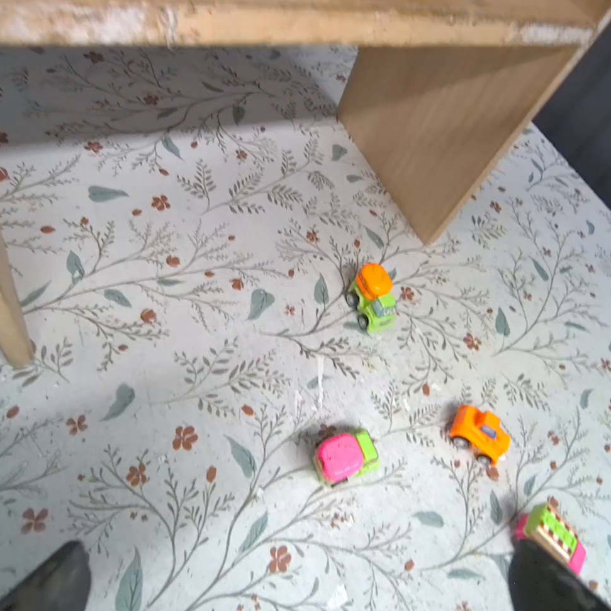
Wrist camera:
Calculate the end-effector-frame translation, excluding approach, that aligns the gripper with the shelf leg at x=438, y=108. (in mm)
137 millimeters to the right, 77 millimeters up.
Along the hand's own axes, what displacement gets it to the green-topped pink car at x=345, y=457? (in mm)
34 millimeters to the right, 114 millimeters down, 153 millimeters forward.
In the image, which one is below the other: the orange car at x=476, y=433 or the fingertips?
The fingertips.
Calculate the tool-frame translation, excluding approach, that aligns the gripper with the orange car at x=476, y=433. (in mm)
144 millimeters to the right, 136 millimeters down.
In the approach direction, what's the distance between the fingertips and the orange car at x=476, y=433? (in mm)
Approximately 199 millimeters.
